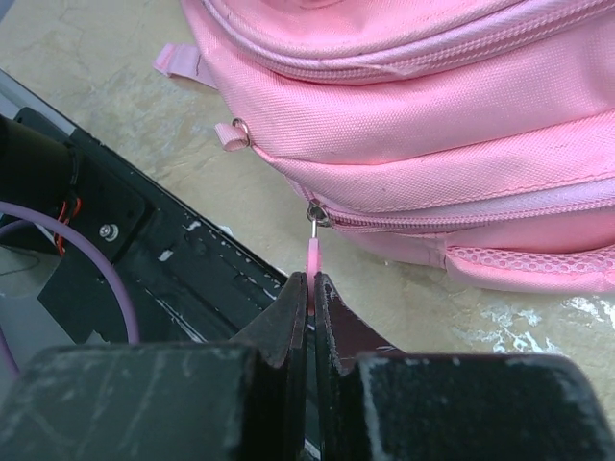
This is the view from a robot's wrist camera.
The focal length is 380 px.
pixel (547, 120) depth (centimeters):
11
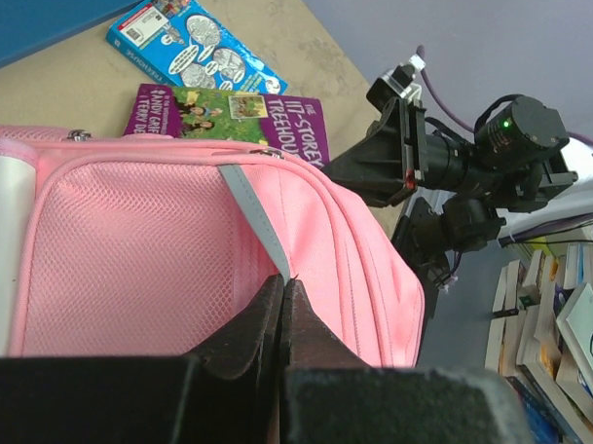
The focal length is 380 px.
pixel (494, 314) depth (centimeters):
76
